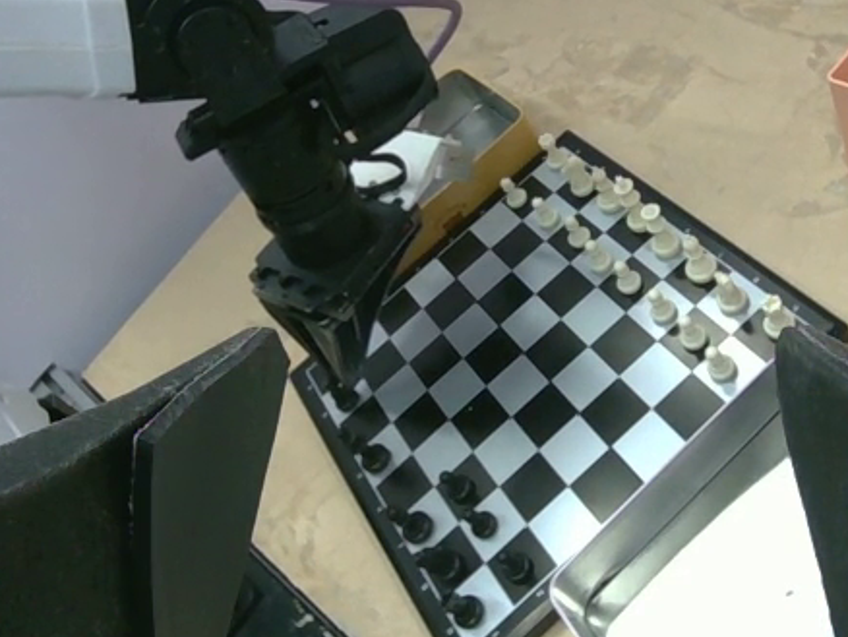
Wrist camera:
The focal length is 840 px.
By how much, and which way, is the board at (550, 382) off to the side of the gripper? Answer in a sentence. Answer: To be in line with the board at (550, 382), the fingertips should slide 1.0 centimetres to the right.
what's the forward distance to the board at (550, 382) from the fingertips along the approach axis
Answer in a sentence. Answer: Ignoring sideways offset, the board at (550, 382) is ahead of the fingertips along the gripper's pointing direction by 18.4 centimetres.
